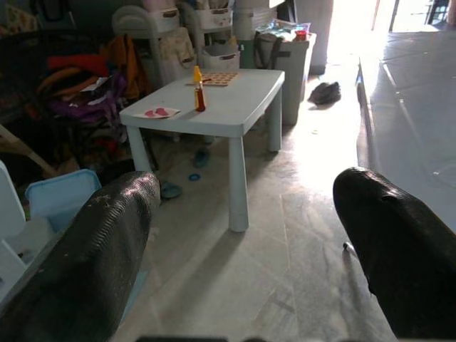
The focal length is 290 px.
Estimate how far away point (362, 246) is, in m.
0.085
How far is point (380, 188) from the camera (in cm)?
8.0
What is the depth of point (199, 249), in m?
1.099
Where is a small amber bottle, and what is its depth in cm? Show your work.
Location: (200, 101)
Edges: (197, 65), (200, 111)
Size in the image = √((200 - 197)² + (111 - 65)²) = 46 px
Physical size ≈ 15.5 cm
Depth = focal length × physical size / size in the image = 290 × 15.5 / 46 = 97.7 cm
